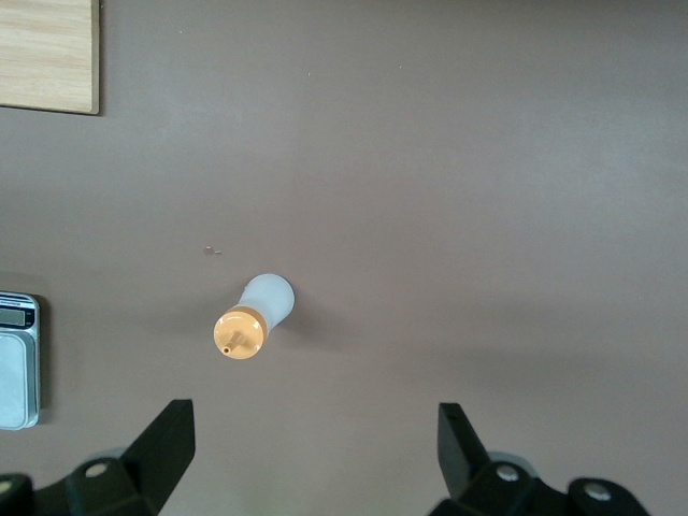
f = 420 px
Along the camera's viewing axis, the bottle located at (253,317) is 17.1 in out.
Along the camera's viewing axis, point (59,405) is 24.7 in out.
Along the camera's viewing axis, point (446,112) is 21.5 in out.
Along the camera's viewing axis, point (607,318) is 23.1 in out.
